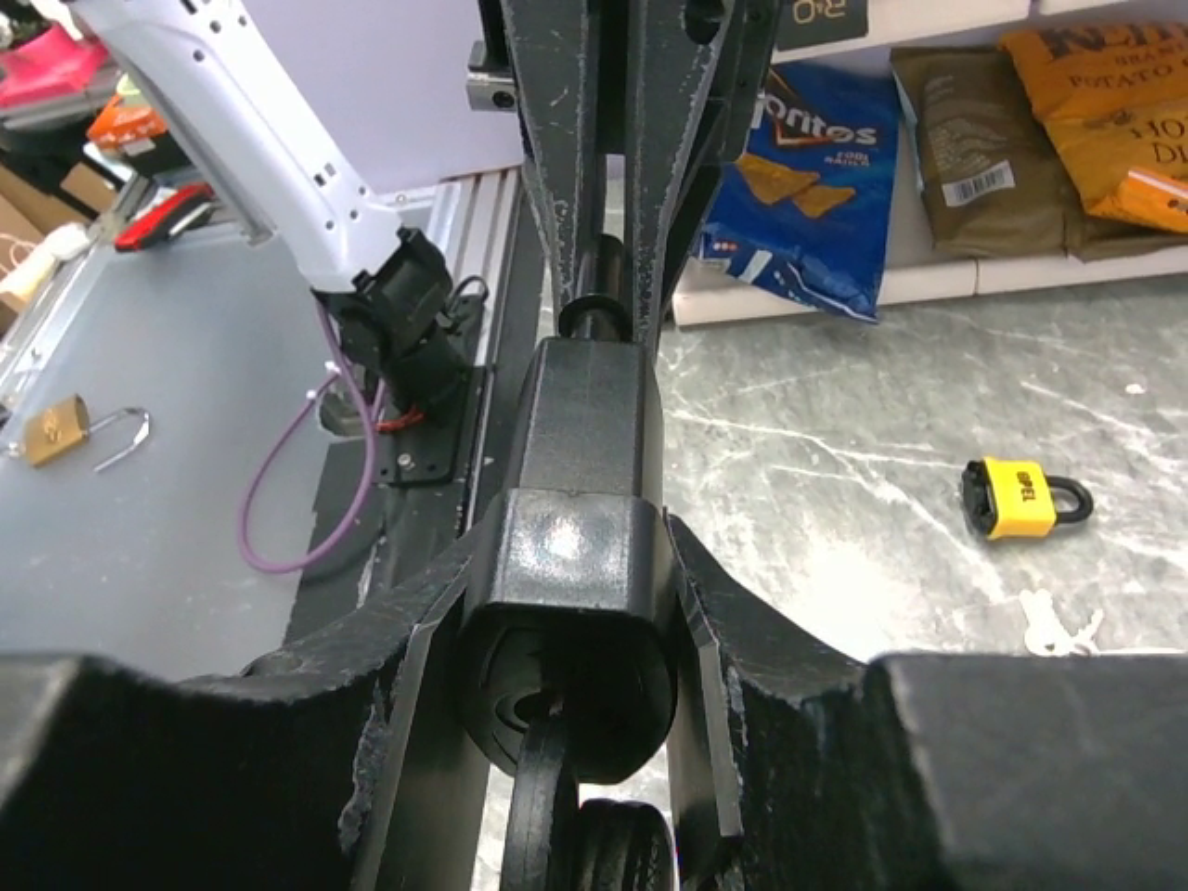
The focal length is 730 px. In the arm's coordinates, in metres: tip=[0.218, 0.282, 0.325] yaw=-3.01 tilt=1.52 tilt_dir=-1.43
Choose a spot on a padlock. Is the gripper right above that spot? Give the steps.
Padlock: at (1008, 500)
Where the gripper would land: (581, 531)
Gap right in the picture ~ 0.194 m
Gap up in the picture ~ 0.159 m
Picture right, in the arm's axes = (cos(yaw), sin(yaw)) = (cos(-3.01), sin(-3.01)) = (-0.991, -0.131)
Picture up, in the arm's axes = (-sin(yaw), cos(yaw)) = (0.131, -0.991)
Move = gap right * picture right + gap up * picture up = 0.194 * (-0.991, -0.131) + 0.159 * (0.131, -0.991) = (-0.171, -0.183) m
Target = tip + move = (0.218, 0.282) + (-0.171, -0.183) = (0.047, 0.099) m
Length of the move = sqrt((-0.171)**2 + (-0.183)**2) = 0.250 m
Lined up (within 0.02 m)? 0.250 >= 0.02, so no
